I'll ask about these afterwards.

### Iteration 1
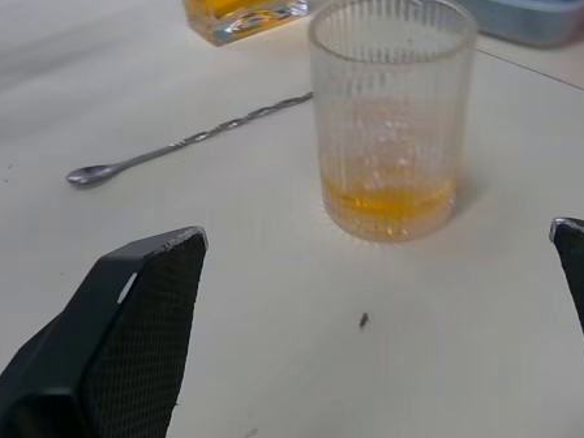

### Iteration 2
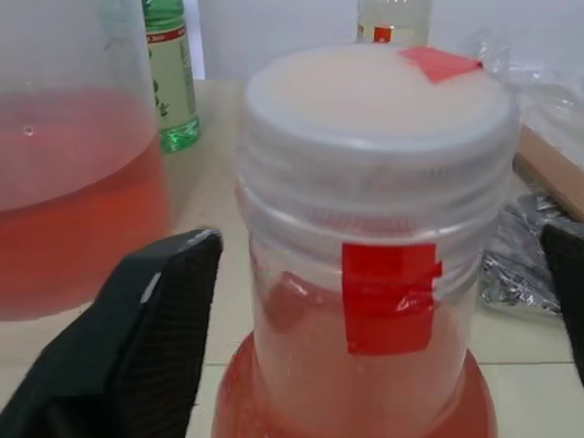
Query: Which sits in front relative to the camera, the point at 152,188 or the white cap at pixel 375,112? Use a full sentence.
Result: In the comparison between the point at 152,188 and the white cap at pixel 375,112, the closer to the camera is the white cap at pixel 375,112.
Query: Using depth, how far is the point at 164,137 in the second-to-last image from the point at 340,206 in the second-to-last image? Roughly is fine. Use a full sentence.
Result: Taking depth into account, the point at 164,137 in the second-to-last image and the point at 340,206 in the second-to-last image are 13 cm apart.
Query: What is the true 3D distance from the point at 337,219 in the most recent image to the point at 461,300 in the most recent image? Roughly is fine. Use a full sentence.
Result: The point at 337,219 in the most recent image and the point at 461,300 in the most recent image are 3 cm apart.
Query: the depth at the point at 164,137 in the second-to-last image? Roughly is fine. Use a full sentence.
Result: In camera coordinates, the point at 164,137 in the second-to-last image has a depth of 32 cm.
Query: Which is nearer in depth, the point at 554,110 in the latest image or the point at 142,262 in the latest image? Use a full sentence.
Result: In the depth comparison of the point at 554,110 in the latest image and the point at 142,262 in the latest image, the closer one is the point at 142,262 in the latest image.
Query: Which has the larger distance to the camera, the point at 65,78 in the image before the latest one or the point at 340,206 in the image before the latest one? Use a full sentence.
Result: Depth comparison of the point at 65,78 in the image before the latest one and the point at 340,206 in the image before the latest one: the farther is the point at 65,78 in the image before the latest one.
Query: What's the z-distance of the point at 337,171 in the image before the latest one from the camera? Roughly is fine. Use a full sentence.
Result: The camera depth at the point at 337,171 in the image before the latest one is 23 cm.
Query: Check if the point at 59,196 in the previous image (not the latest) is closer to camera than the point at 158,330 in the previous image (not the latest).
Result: Nope
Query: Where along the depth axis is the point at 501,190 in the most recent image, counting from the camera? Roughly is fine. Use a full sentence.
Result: The distance from the camera to the point at 501,190 in the most recent image is 7 cm.
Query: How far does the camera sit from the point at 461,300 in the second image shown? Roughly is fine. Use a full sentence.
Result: Seen from the camera, the point at 461,300 in the second image shown lies at a depth of 8 cm.
